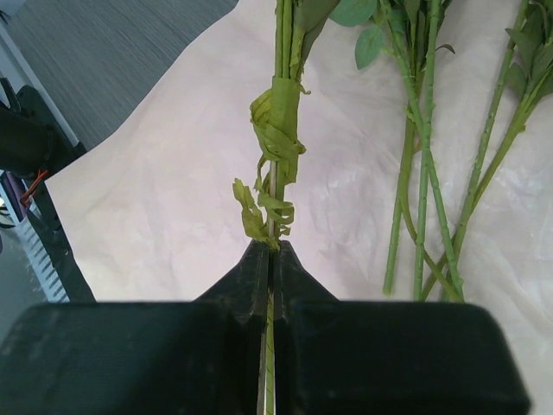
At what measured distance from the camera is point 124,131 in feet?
1.161

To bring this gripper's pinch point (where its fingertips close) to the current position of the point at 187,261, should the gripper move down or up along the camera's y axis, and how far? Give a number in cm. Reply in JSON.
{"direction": "down", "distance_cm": 2.9}

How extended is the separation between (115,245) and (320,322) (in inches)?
12.81

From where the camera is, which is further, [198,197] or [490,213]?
[198,197]

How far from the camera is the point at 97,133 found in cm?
37.1

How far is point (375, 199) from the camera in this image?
0.825 ft

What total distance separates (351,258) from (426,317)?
0.726 feet

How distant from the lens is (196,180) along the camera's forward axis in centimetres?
30.6

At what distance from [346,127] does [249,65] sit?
114mm

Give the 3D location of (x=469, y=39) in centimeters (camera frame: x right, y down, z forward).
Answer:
(14.2, -12.4, 24.7)

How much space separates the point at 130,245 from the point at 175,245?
49mm

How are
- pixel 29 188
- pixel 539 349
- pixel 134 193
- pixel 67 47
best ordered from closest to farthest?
1. pixel 539 349
2. pixel 134 193
3. pixel 29 188
4. pixel 67 47

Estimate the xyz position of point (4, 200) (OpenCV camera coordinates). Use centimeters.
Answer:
(-33.1, -0.8, 40.5)

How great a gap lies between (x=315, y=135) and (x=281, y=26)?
0.565 feet

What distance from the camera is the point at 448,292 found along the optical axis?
8.55 inches

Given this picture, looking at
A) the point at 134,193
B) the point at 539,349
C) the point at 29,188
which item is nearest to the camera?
the point at 539,349

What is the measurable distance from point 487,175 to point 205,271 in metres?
0.224

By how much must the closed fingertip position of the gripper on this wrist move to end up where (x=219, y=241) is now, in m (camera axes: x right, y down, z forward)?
(-0.047, 0.011, 0.137)

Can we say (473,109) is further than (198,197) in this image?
No

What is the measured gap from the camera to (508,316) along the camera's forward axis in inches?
8.23

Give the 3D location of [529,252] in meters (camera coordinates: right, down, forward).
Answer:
(0.159, 0.028, 0.211)

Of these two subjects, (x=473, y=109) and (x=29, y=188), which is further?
(x=29, y=188)

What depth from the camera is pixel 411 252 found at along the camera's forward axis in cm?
23.7

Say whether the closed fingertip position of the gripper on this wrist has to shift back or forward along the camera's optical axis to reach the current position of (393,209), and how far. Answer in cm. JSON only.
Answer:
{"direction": "forward", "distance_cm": 9.7}

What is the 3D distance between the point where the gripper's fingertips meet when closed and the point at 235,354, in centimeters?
10.0

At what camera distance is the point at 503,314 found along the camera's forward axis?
21.0cm

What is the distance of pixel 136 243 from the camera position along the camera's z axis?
311mm
